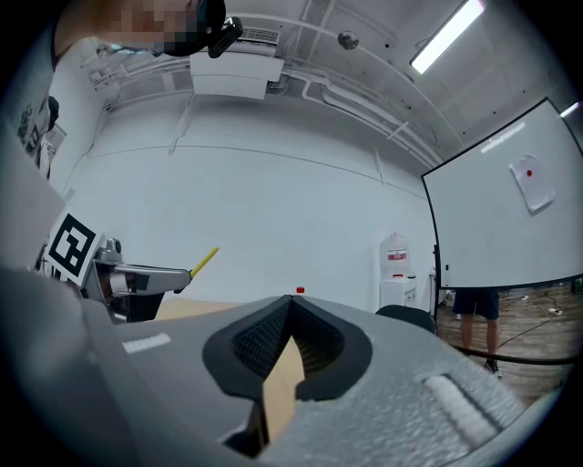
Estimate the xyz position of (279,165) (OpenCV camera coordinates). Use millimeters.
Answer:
(-121, -615, 1230)

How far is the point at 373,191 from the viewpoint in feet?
4.95

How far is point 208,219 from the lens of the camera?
97.2 cm

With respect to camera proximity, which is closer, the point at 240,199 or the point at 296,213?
the point at 240,199

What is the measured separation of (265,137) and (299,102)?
96.6 cm

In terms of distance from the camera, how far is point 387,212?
4.945 feet

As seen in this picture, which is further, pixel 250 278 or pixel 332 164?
pixel 332 164

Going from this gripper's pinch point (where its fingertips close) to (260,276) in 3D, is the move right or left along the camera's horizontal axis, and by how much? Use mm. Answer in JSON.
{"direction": "left", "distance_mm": 227}

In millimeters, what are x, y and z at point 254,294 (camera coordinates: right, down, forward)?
(-279, 475, 956)

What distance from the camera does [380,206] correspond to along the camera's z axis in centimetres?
148.7

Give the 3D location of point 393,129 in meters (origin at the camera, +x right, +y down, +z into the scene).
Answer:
(1.355, -1.337, 1.336)

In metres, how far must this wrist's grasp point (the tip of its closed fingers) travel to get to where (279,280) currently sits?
0.98

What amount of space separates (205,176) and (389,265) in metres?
1.94

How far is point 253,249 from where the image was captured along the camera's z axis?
3.351 ft

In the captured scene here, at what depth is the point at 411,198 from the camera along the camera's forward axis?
5.786 ft

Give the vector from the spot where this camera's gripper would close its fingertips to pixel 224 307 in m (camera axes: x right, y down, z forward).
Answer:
(-0.425, 0.442, 0.657)

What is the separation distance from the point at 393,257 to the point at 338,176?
1020 mm

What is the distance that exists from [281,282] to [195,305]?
0.63 metres

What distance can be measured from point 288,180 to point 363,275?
1.18 metres

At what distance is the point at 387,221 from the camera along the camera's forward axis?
147.7 cm

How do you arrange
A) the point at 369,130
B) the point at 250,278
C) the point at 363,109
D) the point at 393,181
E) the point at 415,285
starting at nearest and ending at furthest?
1. the point at 250,278
2. the point at 415,285
3. the point at 363,109
4. the point at 393,181
5. the point at 369,130

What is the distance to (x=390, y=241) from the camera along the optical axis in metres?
1.26

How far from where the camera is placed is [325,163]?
1.39 m

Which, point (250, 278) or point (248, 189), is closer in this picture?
point (250, 278)

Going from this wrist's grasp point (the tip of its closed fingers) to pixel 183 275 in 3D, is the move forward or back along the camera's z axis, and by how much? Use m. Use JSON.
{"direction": "forward", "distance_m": 0.051}

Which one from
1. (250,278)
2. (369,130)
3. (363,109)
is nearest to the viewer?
(250,278)

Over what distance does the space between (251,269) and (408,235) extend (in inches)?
78.43
